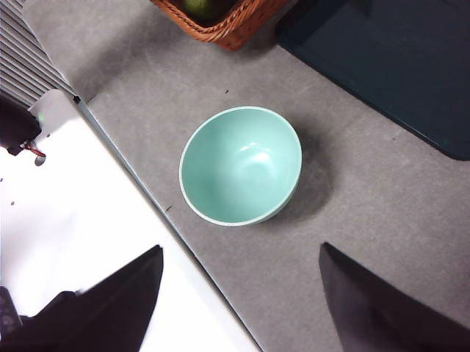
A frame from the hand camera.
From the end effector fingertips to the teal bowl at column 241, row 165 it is 24cm.
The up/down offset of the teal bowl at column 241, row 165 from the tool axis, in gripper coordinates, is 5cm down.
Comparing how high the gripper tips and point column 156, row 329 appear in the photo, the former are higher.
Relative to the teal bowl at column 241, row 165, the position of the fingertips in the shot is lower.
